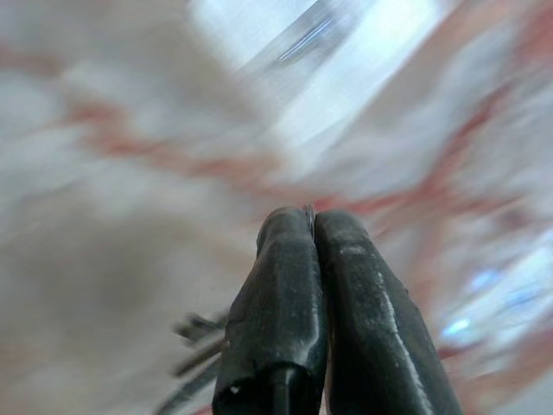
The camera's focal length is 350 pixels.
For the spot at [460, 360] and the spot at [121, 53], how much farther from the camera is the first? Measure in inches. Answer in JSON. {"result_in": 7.1}
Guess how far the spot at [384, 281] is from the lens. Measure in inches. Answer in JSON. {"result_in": 2.5}
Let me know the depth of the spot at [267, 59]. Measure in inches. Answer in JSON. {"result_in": 6.0}
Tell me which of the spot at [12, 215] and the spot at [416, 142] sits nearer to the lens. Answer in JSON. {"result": "spot at [12, 215]"}
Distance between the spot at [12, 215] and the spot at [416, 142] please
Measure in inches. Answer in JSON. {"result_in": 8.1}
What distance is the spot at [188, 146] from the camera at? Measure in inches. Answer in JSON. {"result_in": 6.4}
